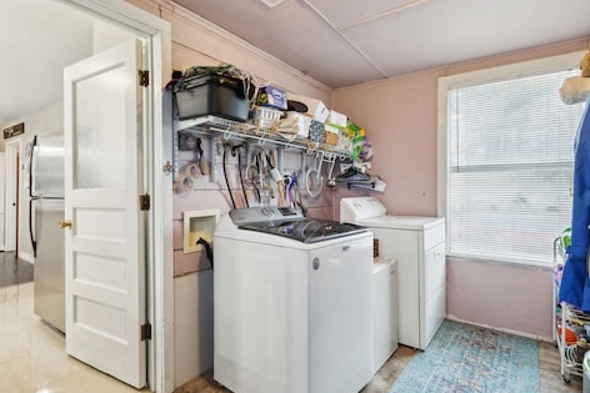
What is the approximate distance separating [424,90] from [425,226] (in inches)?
52.5

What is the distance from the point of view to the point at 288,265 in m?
1.57

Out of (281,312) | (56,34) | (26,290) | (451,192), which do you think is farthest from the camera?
(26,290)

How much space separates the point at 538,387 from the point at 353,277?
1336mm

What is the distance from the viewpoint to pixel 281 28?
2156 mm

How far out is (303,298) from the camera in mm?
1521

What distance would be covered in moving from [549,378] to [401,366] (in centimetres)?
86

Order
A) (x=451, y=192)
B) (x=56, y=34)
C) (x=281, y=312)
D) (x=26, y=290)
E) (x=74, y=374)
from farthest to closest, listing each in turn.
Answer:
(x=26, y=290) → (x=451, y=192) → (x=56, y=34) → (x=74, y=374) → (x=281, y=312)

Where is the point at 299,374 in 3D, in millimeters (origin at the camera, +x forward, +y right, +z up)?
(1549, 11, -840)

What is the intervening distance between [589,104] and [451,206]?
190 centimetres

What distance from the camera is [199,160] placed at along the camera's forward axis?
6.67ft

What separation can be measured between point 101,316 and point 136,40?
5.56 feet

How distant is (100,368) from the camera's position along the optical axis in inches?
79.1

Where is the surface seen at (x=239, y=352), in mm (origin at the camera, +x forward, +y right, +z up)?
(1795, -318, -866)

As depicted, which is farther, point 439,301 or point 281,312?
point 439,301

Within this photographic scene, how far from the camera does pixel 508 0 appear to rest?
1.98m

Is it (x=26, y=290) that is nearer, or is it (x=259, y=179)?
(x=259, y=179)

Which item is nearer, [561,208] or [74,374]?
[74,374]

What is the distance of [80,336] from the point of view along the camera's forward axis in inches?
82.6

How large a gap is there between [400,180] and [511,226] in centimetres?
93

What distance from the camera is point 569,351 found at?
2.14 meters

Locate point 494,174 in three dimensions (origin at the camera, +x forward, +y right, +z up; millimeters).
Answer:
(2877, 1630, 188)

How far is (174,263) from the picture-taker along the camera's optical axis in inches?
73.5
